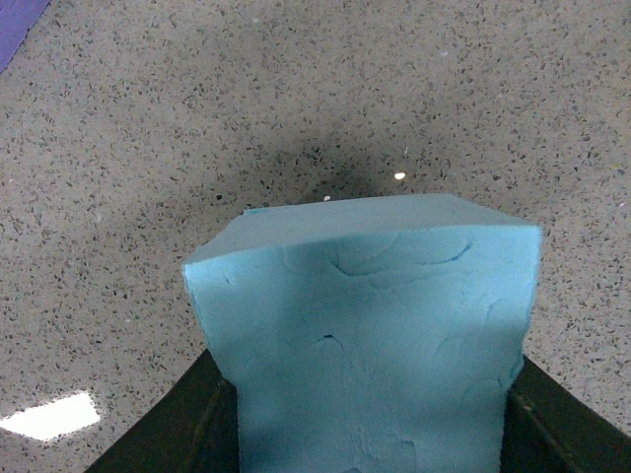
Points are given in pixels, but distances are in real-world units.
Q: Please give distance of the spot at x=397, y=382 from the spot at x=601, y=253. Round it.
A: about 7 in
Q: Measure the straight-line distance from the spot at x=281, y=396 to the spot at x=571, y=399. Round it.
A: about 2 in
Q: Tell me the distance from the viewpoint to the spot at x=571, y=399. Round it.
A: about 3 in
